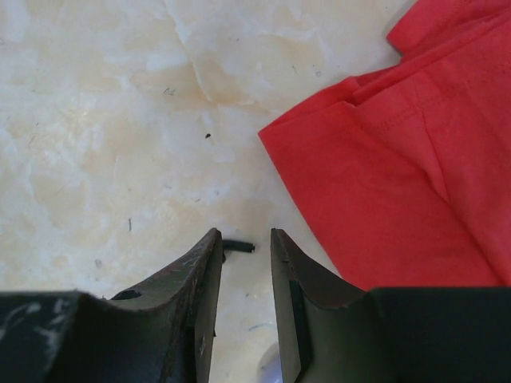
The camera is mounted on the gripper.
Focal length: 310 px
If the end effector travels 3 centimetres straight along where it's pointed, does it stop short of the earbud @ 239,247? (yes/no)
No
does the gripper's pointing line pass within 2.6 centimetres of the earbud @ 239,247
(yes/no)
No
